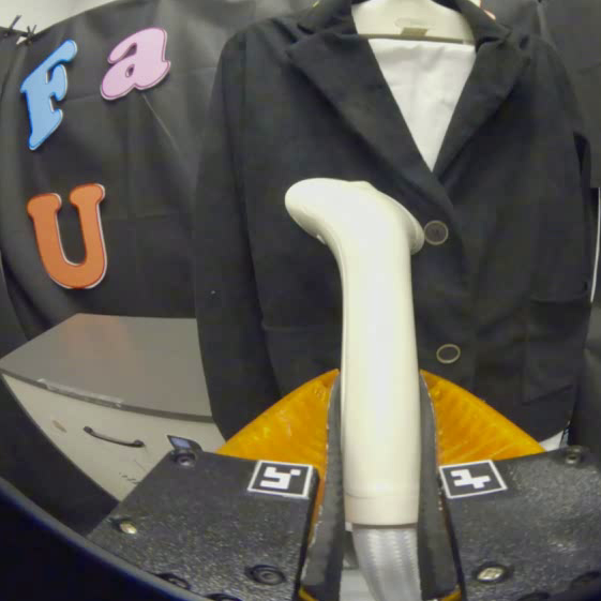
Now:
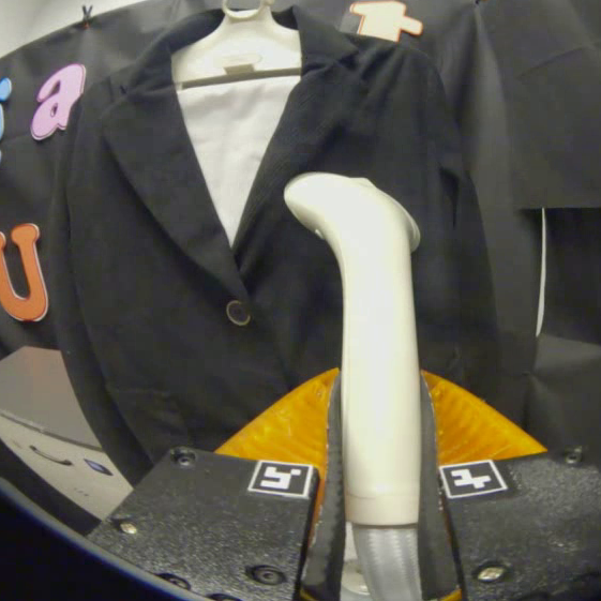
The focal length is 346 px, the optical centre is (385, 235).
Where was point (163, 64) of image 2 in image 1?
[348, 15]
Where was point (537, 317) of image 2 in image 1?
[590, 291]
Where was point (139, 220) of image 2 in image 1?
[340, 143]
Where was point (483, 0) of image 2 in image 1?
out of view
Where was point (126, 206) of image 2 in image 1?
[324, 130]
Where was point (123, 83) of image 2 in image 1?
[306, 24]
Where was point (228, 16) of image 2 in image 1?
out of view
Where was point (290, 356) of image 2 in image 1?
[471, 274]
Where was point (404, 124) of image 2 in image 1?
[549, 96]
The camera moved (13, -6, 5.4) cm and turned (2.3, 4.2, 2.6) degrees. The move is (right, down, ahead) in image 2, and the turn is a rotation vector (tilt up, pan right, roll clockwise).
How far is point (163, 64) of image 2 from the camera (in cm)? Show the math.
Same point in image 1: (348, 15)
Lens distortion: too large to triangulate
Depth ≈ 23.2 cm
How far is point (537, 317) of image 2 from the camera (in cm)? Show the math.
Same point in image 1: (590, 291)
Lens distortion: too large to triangulate
Depth ≈ 83.4 cm
